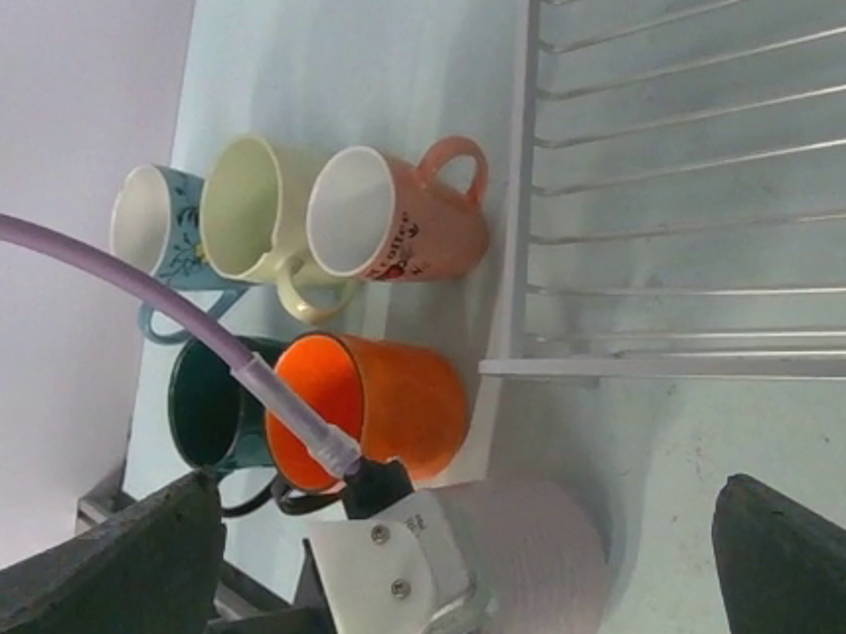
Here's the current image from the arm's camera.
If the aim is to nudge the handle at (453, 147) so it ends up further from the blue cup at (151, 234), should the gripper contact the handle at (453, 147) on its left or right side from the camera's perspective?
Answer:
Left
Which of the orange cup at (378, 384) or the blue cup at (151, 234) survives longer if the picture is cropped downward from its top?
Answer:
The orange cup
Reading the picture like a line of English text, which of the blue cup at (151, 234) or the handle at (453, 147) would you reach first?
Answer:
The blue cup
